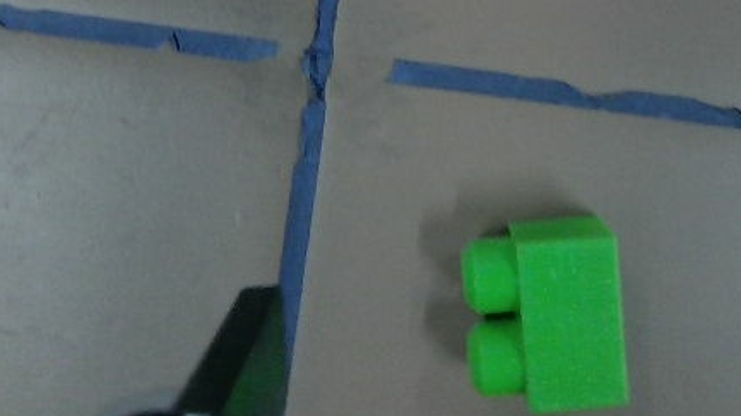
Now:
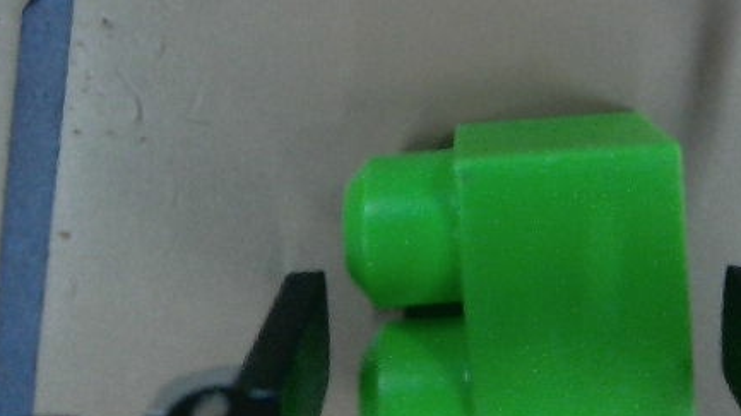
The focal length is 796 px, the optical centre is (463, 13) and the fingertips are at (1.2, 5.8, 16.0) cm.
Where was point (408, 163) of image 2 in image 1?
[492, 244]
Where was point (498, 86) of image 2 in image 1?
[528, 202]
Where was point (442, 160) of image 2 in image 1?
[508, 243]
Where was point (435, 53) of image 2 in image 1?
[498, 186]
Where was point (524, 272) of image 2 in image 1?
[548, 299]
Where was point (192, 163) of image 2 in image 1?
[377, 241]
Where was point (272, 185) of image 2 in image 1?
[417, 252]
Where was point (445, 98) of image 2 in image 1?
[502, 209]
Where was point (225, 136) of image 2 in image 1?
[393, 227]
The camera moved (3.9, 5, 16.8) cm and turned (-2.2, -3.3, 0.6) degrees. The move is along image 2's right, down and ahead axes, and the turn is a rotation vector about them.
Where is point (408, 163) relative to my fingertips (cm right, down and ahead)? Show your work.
Same point in image 1: (492, 244)
Lens distortion: small
Without the rotation = (492, 244) rotated by (2.2, 3.3, -0.6) degrees = (540, 211)
Shift in x = 540 − 408 = 132 px
Pixels from centre = 540 − 463 = 77 px
Depth = (focal length × move right − pixels from centre × move ahead) / shift = (796 × 3.9 − 77 × 16.8) / 132 = (3104.4 − 1293.6) / 132 = 1810.8 / 132 = 13.7 cm
Right of the camera = (x − centre x) × depth / focal length = (408 − 463) × 13.7 / 796 = -0.9 cm
Down from the camera = (y − centre y) × depth / focal length = (163 − 13) × 13.7 / 796 = 2.6 cm
Offset = (right, down, depth) − fingertips = (-0.9, 2.6, 13.7) − (1.2, 5.8, 16.0) = (-2.1, -3.2, -2.3) cm
Between the fingers? no
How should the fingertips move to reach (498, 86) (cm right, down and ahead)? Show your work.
Same point in image 1: (528, 202)
Lens distortion: small
Without the rotation = (528, 202) rotated by (2.2, 3.3, -0.6) degrees = (576, 170)
Shift in y = 170 − 86 = 84 px
Pixels from centre = 170 − 13 = 157 px
Depth = (focal length × move down − pixels from centre × move ahead) / shift = (796 × 5 − 157 × 16.8) / 84 = (3980 − 2637.6) / 84 = 1342.4 / 84 = 16.0 cm
Right of the camera = (x − centre x) × depth / focal length = (498 − 463) × 16.0 / 796 = 0.7 cm
Down from the camera = (y − centre y) × depth / focal length = (86 − 13) × 16.0 / 796 = 1.5 cm
Offset = (right, down, depth) − fingertips = (0.7, 1.5, 16.0) − (1.2, 5.8, 16.0) = (-0.5, -4.3, 0.0) cm
Between the fingers? no
